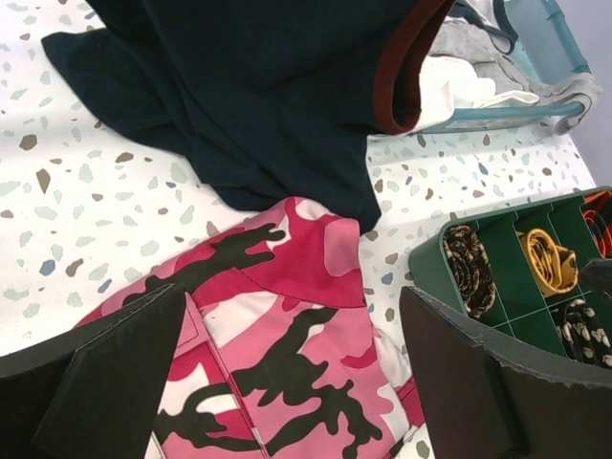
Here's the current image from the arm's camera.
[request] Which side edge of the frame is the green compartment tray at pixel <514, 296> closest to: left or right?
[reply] right
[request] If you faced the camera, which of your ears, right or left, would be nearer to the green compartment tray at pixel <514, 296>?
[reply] left
